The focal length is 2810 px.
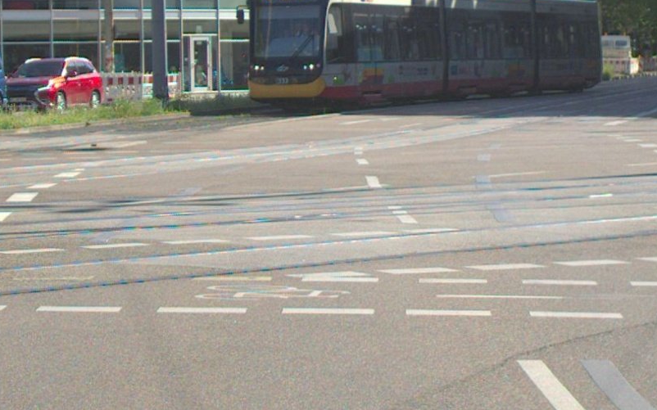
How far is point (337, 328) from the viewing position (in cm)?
1537

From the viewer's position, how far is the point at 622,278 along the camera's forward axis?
18.4m

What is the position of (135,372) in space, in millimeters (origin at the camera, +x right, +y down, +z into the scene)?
(-918, 794, 13364)

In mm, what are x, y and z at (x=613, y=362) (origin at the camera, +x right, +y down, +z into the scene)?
(1422, 777, 14118)

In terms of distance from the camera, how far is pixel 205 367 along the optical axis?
44.7 feet

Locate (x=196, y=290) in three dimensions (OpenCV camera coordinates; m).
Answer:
(-0.82, 0.53, 17.38)

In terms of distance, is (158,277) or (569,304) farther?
(158,277)

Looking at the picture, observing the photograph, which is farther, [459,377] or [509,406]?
[459,377]

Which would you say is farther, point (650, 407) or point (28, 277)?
point (28, 277)

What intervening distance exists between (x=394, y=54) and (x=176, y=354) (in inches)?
2346

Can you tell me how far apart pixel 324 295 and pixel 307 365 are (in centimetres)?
349

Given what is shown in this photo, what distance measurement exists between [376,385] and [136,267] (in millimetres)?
6399

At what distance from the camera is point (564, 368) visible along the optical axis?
45.4ft

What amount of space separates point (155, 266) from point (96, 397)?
678 cm

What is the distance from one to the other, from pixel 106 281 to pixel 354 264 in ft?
6.36

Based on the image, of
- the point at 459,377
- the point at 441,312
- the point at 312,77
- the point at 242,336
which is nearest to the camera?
the point at 459,377

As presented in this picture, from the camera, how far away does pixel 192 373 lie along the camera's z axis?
13435mm

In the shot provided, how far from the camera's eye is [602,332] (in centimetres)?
1530

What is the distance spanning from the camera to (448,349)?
14467mm

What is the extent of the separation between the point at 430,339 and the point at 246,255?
18.3 feet

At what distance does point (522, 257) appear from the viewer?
19.7 metres

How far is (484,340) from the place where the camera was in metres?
14.9

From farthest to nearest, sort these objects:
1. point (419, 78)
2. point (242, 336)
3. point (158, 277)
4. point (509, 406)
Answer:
1. point (419, 78)
2. point (158, 277)
3. point (242, 336)
4. point (509, 406)
